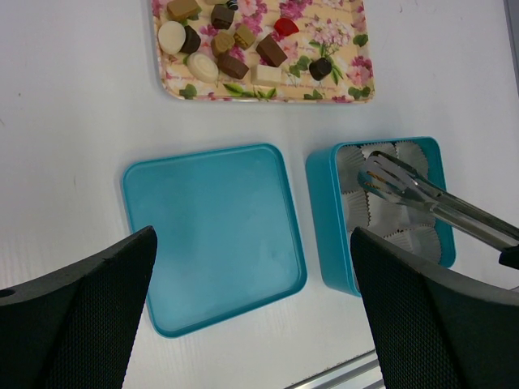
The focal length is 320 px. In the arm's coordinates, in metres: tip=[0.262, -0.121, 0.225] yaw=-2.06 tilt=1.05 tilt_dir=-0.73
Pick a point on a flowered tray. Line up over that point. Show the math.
Flowered tray: at (340, 93)
Going straight down, the gripper lands at: (177, 236)
Offset right in the image ≈ 0.214 m
Offset up in the image ≈ 0.196 m
Image right, in the arm's axes = (cos(yaw), sin(yaw)) = (cos(-2.06), sin(-2.06)) = (-0.470, -0.883)
Image up, in the arm's axes = (-sin(yaw), cos(yaw)) = (0.883, -0.470)
Move = offset right × image right + offset up × image up = 0.214 × (-0.470, -0.883) + 0.196 × (0.883, -0.470) = (0.072, -0.281) m
New position = tip + move = (0.262, -0.121) + (0.072, -0.281) = (0.334, -0.402) m
Length of the move = √(0.072² + (-0.281)²) = 0.290 m
Lined up to begin with (within 0.02 m)? 0.290 ≥ 0.02, so no
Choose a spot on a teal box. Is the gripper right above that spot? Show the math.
Teal box: at (324, 219)
Going straight down, the gripper lands at: (177, 236)
Offset right in the image ≈ 0.170 m
Offset up in the image ≈ 0.020 m
Image right, in the arm's axes = (cos(yaw), sin(yaw)) = (cos(-2.06), sin(-2.06)) = (-0.470, -0.883)
Image up, in the arm's axes = (-sin(yaw), cos(yaw)) = (0.883, -0.470)
Move = offset right × image right + offset up × image up = 0.170 × (-0.470, -0.883) + 0.020 × (0.883, -0.470) = (-0.062, -0.160) m
New position = tip + move = (0.262, -0.121) + (-0.062, -0.160) = (0.200, -0.281) m
Length of the move = √((-0.062)² + (-0.160)²) = 0.172 m
Lined up (within 0.02 m)? 0.172 ≥ 0.02, so no
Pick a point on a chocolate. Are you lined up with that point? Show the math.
Chocolate: at (231, 66)
Going straight down, the gripper lands at: (177, 236)
Offset right in the image ≈ 0.049 m
Offset up in the image ≈ 0.191 m
Image right, in the arm's axes = (cos(yaw), sin(yaw)) = (cos(-2.06), sin(-2.06)) = (-0.470, -0.883)
Image up, in the arm's axes = (-sin(yaw), cos(yaw)) = (0.883, -0.470)
Move = offset right × image right + offset up × image up = 0.049 × (-0.470, -0.883) + 0.191 × (0.883, -0.470) = (0.146, -0.133) m
New position = tip + move = (0.262, -0.121) + (0.146, -0.133) = (0.408, -0.254) m
Length of the move = √(0.146² + (-0.133)²) = 0.197 m
Lined up (within 0.02 m)? 0.197 ≥ 0.02, so no
